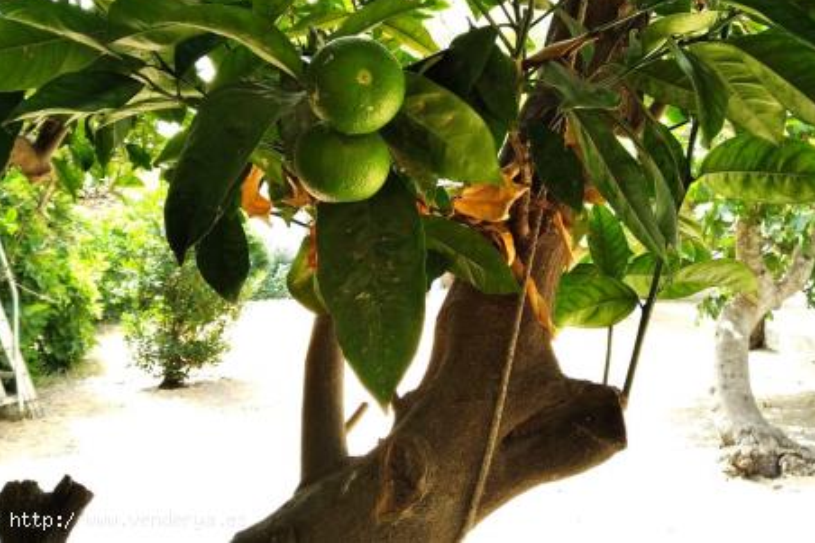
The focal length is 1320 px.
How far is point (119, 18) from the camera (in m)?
0.881
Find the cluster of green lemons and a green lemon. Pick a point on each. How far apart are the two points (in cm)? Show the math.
Cluster of green lemons: at (348, 119), depth ≈ 81.9 cm
Green lemon: at (356, 85), depth ≈ 81.3 cm
Offset in the image plane ≈ 2.1 cm
Depth offset = 81.9 − 81.3 = 0.6 cm
Distance = √(offset in the image plane² + depth offset²) = √(2.1² + 0.6²) = 2.2 cm
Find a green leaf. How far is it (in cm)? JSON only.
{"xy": [374, 282], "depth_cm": 79.9}
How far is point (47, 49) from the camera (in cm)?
95.2
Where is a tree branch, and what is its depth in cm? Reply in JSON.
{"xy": [323, 404], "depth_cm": 144.3}
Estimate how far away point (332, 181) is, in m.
0.821
